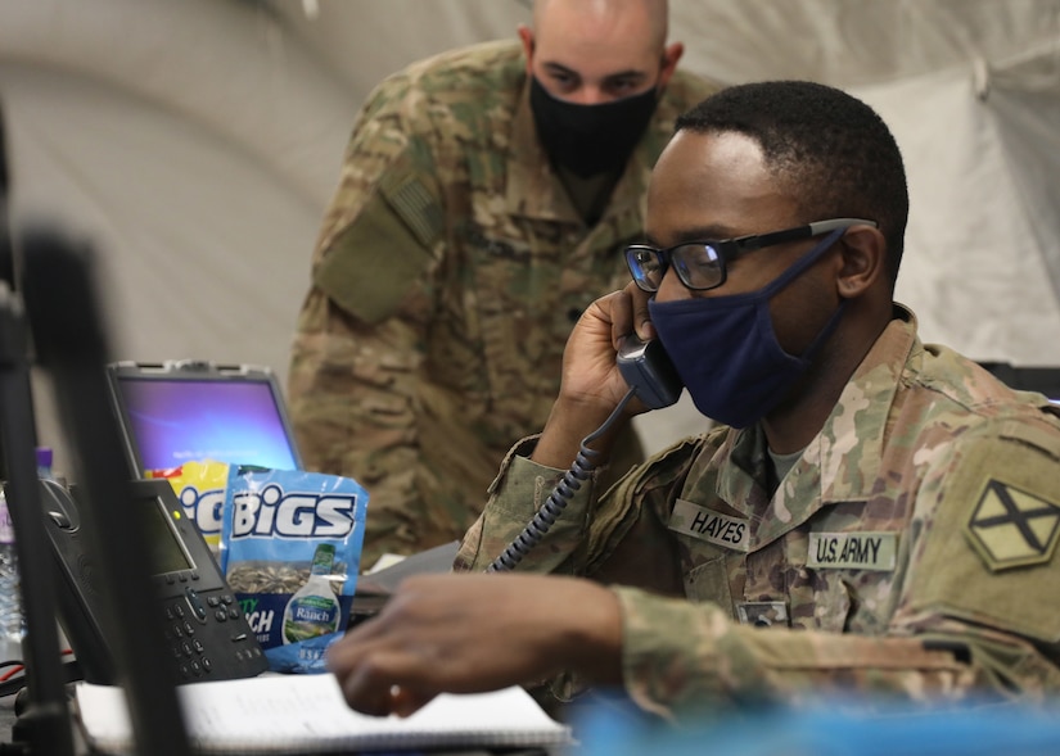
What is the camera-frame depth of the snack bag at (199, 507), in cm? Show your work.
Opposite edges: (145, 472), (219, 558)
Actual span across the line of sight ≈ 9.3 cm
Span in the image = √((219 - 145)² + (558 - 472)²) = 113 px
Focal length ≈ 4570 px
Distance = focal length · actual span / span in the image = 4570 · 9.3 / 113 = 376.1 cm
